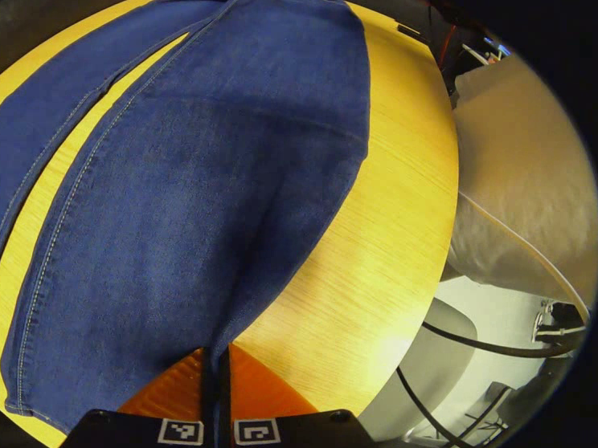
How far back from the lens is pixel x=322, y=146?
around 16.0 centimetres
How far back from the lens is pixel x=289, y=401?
around 7.7 centimetres
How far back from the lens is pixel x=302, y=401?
around 7.8 centimetres
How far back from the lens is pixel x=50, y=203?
around 11.5 centimetres
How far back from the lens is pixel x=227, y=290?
around 12.3 centimetres
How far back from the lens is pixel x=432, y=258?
around 16.7 centimetres
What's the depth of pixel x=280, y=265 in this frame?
around 13.3 centimetres
